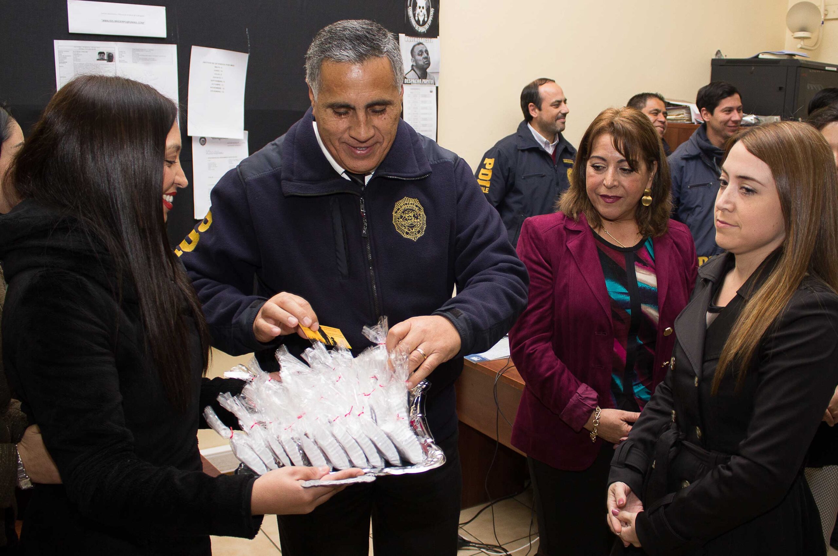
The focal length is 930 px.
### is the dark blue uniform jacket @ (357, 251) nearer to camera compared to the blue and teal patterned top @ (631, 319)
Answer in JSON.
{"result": true}

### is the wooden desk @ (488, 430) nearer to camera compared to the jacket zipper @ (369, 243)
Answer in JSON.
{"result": false}

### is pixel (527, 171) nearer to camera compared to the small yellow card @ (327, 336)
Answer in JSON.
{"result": false}

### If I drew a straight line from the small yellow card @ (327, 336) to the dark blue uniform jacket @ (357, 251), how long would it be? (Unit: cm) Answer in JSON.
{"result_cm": 18.7}

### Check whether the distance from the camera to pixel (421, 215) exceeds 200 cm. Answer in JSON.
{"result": false}

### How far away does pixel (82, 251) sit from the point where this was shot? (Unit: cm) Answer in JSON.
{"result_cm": 124.1}

